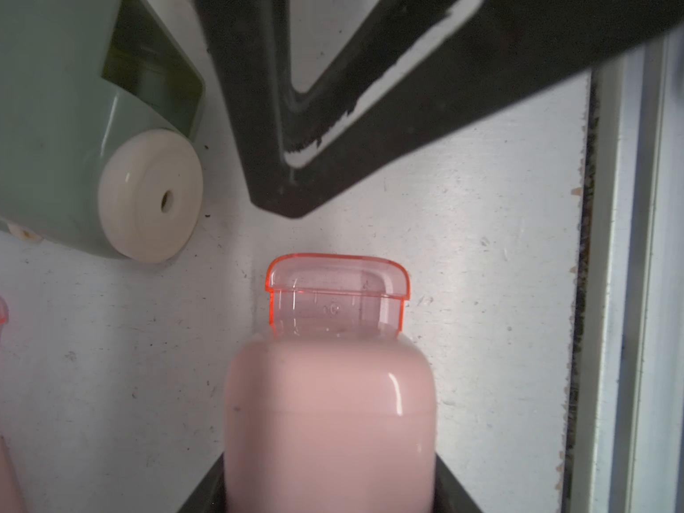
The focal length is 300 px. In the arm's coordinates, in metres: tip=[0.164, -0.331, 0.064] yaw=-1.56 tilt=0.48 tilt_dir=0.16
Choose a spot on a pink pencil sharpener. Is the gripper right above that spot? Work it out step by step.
Pink pencil sharpener: at (330, 414)
Where the gripper would land: (314, 454)
Gap right in the image ≈ 0.005 m
Gap up in the image ≈ 0.023 m
Image right, in the arm's axes = (cos(yaw), sin(yaw)) = (cos(-1.56), sin(-1.56)) = (0.011, -1.000)
Image up, in the arm's axes = (-sin(yaw), cos(yaw)) = (1.000, 0.011)
Move = gap right * image right + gap up * image up = 0.005 * (0.011, -1.000) + 0.023 * (1.000, 0.011) = (0.023, -0.005) m
Goal = tip + move = (0.164, -0.331) + (0.023, -0.005) = (0.187, -0.336) m
Distance to move = sqrt(0.023^2 + (-0.005)^2) = 0.024 m
Lined up (within 0.02 m)? 0.024 >= 0.02, so no
